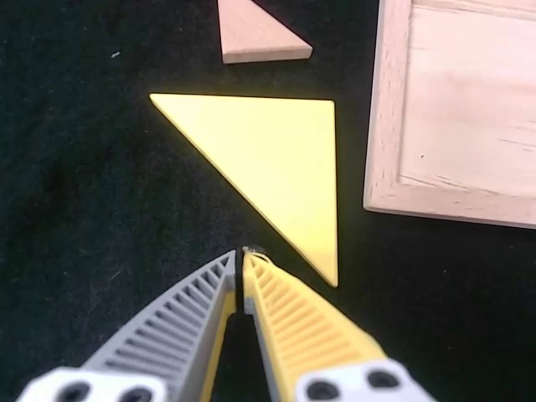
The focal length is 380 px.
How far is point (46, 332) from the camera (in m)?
0.135
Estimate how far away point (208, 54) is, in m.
0.146
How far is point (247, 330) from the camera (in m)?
0.134
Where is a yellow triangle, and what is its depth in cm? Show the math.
Position in the image: (276, 167)
Endpoints: (239, 193), (333, 101)
Span in pixels = sqrt((333 - 239)**2 + (193 - 101)**2) = 132 px
Actual span ~ 5.0 cm
Depth = focal length * actual span / span in pixels = 380 * 5.0 / 132 = 14.4 cm
